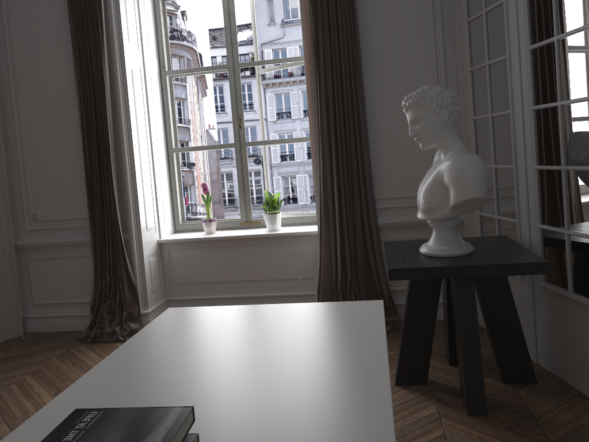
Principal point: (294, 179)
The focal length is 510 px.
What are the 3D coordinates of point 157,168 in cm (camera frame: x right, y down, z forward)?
(-125, -10, 462)

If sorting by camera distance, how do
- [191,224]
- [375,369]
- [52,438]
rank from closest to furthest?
[52,438] → [375,369] → [191,224]

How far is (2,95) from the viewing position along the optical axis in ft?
14.3

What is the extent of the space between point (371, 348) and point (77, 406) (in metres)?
0.83

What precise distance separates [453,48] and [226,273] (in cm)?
264

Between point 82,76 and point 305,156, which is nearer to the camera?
point 82,76

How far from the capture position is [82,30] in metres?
4.12

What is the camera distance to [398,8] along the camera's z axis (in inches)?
151

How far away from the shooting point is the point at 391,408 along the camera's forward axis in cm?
118

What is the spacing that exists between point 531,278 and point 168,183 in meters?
3.24

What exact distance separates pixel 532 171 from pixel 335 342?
72.6 inches

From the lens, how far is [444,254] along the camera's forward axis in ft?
8.76

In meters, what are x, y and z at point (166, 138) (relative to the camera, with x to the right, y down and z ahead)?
(-1.23, -0.39, 4.87)

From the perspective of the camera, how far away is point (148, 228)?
437 cm

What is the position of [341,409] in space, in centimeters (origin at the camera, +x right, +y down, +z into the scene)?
(11, 54, 119)

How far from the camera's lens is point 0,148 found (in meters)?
4.26

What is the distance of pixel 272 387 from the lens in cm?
133

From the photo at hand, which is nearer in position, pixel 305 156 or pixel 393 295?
pixel 393 295

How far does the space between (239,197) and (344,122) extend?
1.42m

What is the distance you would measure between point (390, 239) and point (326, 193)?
0.61 metres

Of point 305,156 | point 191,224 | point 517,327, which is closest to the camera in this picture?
point 517,327

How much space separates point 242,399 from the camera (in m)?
1.28

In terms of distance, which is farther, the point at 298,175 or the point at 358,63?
the point at 298,175
